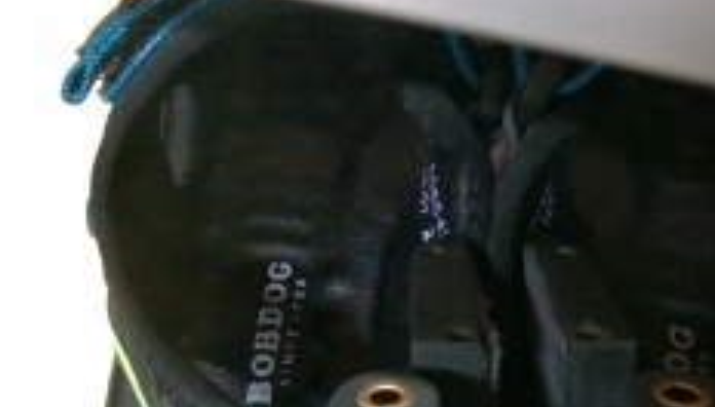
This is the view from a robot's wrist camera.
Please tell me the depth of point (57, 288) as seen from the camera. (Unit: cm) 22.3
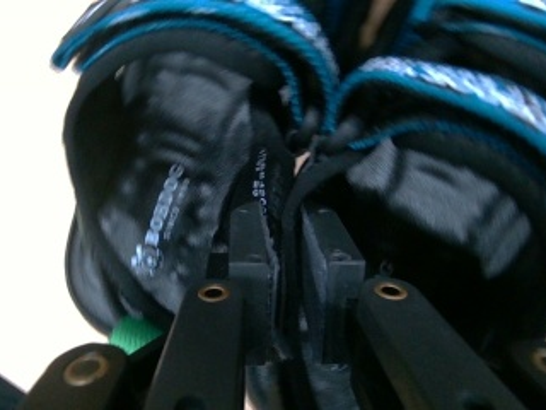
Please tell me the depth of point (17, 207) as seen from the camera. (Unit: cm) 16.3
